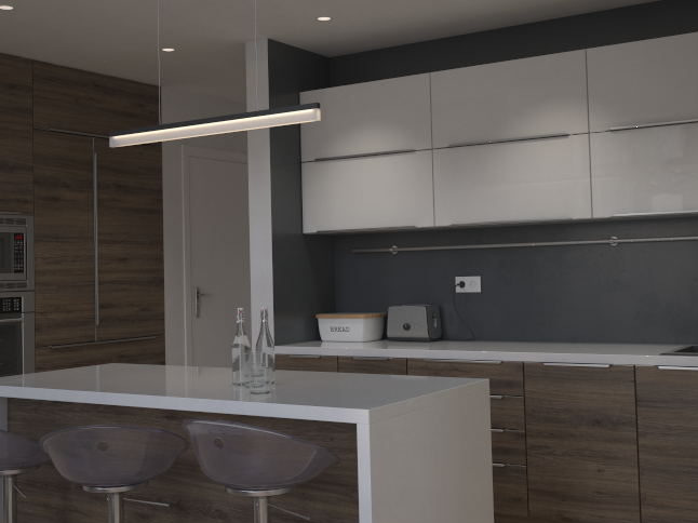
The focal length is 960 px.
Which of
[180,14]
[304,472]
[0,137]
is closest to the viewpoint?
[304,472]

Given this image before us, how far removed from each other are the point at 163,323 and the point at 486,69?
2.83 meters

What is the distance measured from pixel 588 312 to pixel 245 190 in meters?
3.10

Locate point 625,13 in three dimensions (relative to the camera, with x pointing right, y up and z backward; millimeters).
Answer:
(1357, 1219, -4672)

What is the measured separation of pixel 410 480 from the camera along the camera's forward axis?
2.85 meters

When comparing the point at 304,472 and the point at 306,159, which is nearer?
the point at 304,472

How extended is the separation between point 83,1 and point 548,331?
277 cm

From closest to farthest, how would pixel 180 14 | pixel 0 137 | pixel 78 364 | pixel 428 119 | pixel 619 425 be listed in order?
pixel 619 425, pixel 180 14, pixel 428 119, pixel 0 137, pixel 78 364

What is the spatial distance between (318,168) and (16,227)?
5.64ft

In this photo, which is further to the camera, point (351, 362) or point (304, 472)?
point (351, 362)

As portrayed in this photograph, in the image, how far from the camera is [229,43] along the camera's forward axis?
5.22 meters

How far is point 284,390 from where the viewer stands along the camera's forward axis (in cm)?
315

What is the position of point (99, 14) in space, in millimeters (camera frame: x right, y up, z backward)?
(-1199, 1188, -4565)

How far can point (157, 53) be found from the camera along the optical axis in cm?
540

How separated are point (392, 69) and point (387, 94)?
0.41m

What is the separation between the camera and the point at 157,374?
3.78 meters

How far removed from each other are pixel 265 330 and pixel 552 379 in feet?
5.05

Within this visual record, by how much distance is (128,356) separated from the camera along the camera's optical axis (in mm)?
6041

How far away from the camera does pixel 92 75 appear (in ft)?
19.1

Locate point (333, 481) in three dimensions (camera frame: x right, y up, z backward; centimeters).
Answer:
(-5, -67, -297)

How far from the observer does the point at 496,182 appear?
4.70m

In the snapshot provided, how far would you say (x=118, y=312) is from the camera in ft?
19.6

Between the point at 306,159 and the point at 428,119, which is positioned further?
the point at 306,159
